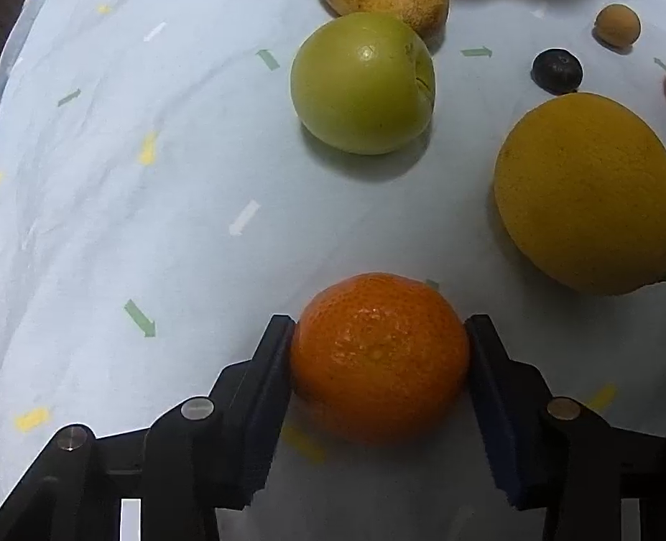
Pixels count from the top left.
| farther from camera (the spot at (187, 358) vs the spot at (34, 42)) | spot at (34, 42) |
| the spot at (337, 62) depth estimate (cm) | 11.5 |
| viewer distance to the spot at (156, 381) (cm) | 13.0 |
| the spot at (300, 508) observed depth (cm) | 11.6 |
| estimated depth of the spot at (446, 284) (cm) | 13.2 |
